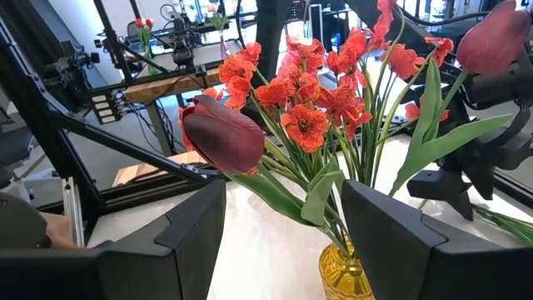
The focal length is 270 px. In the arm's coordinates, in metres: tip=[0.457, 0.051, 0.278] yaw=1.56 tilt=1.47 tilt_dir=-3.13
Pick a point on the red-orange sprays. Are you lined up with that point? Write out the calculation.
Red-orange sprays: pixel (312, 83)
Where the gripper would land if lowered straight down: below the image
Error right in the image ≈ 0.026 m
Error up in the image ≈ 0.106 m
Image right, in the arm's axes = (cos(yaw), sin(yaw)) = (cos(1.56), sin(1.56)) = (0.011, 1.000)
Image up, in the arm's axes = (-sin(yaw), cos(yaw)) = (-1.000, 0.011)
Move = error right · image right + error up · image up = 0.026 · (0.011, 1.000) + 0.106 · (-1.000, 0.011) = (-0.106, 0.027) m
New position = tip + move = (0.457, 0.051) + (-0.106, 0.027) = (0.351, 0.078) m
Distance to move = √((-0.106)² + 0.027²) = 0.109 m
Lined up (within 0.02 m)? 0.109 ≥ 0.02, so no
